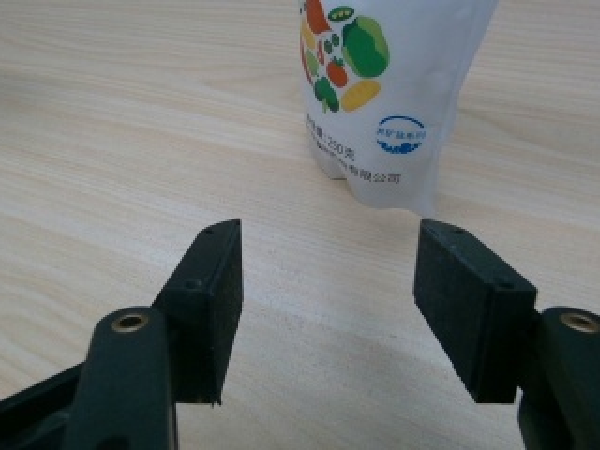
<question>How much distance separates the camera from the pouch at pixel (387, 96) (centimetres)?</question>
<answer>approximately 14.0 centimetres</answer>
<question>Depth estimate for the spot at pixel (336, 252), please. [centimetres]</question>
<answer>approximately 17.2 centimetres</answer>
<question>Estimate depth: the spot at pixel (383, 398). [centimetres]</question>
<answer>approximately 13.4 centimetres</answer>
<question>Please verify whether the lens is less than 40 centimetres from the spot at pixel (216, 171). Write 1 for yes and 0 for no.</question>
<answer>1</answer>
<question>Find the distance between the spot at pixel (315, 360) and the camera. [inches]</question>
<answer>approximately 5.6 inches</answer>
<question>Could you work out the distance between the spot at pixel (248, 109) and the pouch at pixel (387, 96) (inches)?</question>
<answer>approximately 4.8 inches</answer>
